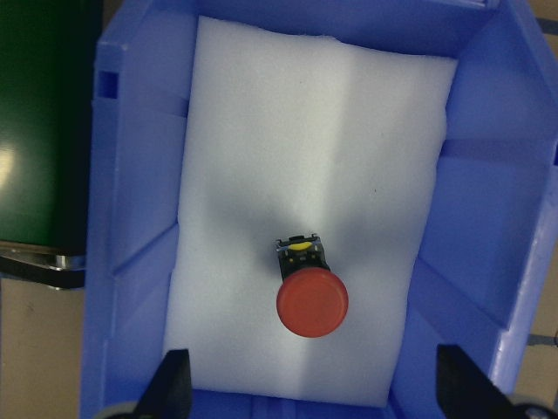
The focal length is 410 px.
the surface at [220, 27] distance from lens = 10.2 inches
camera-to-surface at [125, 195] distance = 7.1 inches
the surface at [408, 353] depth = 11.1 inches
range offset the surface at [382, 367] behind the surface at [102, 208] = 5.1 inches
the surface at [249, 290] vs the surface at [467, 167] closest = The surface at [467, 167]
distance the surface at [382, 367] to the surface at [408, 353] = 1.1 inches
